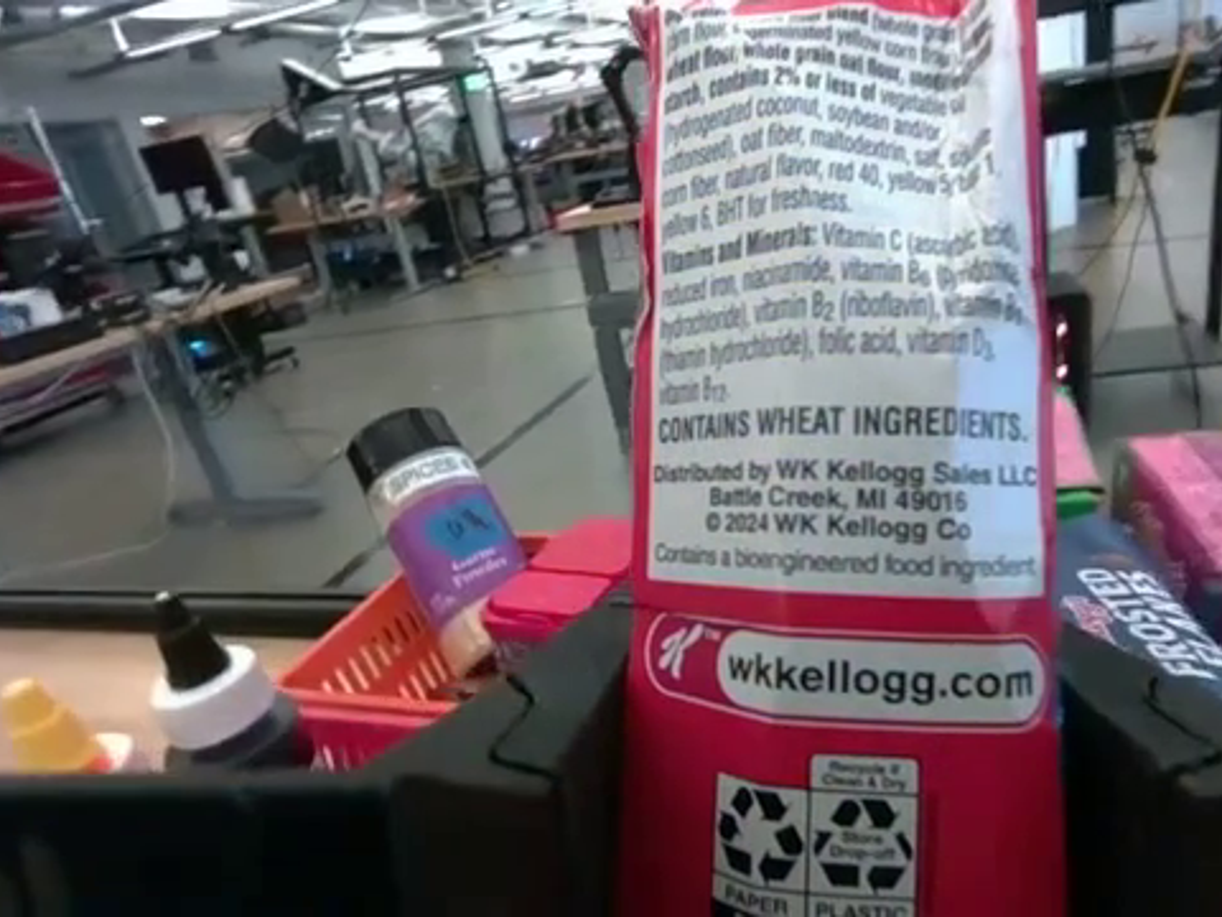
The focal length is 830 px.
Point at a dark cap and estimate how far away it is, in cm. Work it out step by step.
Position in the image: (413, 431)
Endpoints: (350, 465), (444, 419)
Apparent size = √((444 - 350)² + (465 - 419)²) = 105 px
Real size ≈ 4.2 cm
Depth = focal length · real size / apparent size = 830 · 4.2 / 105 = 33.2 cm
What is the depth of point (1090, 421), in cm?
236.2
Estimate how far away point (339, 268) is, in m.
5.788
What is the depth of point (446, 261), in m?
5.983
